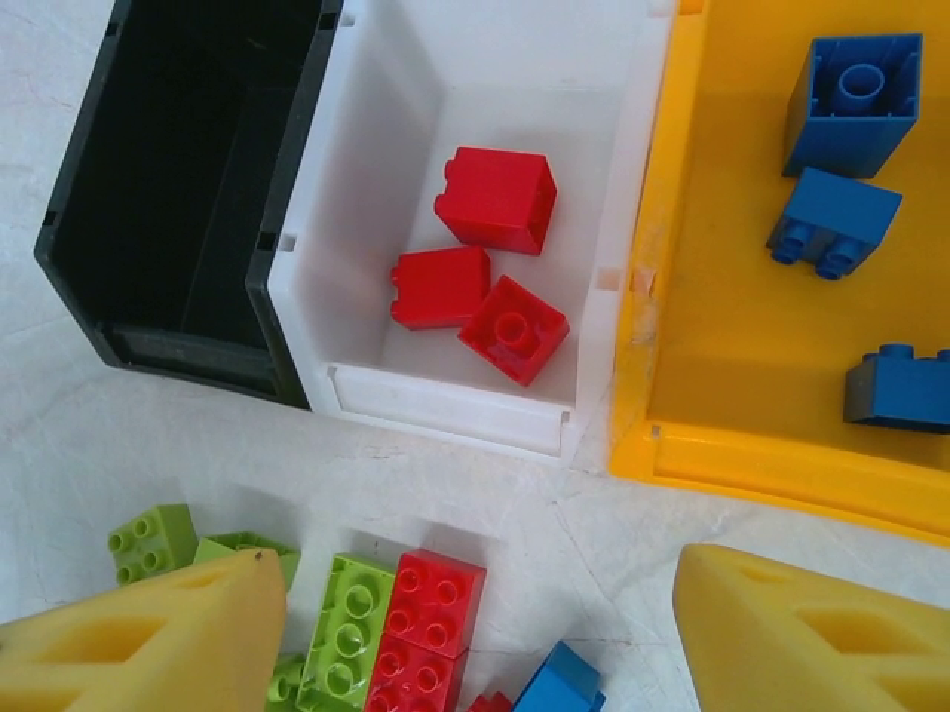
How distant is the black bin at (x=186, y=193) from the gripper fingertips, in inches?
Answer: 11 inches
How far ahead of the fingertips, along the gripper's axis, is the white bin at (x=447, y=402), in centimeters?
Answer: 12 centimeters
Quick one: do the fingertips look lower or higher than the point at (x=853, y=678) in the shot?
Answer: Higher
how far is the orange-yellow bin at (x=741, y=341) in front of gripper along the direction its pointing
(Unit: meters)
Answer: 0.14 meters
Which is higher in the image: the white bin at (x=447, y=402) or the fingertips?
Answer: The white bin at (x=447, y=402)
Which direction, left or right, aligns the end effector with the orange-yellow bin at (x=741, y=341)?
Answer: Right
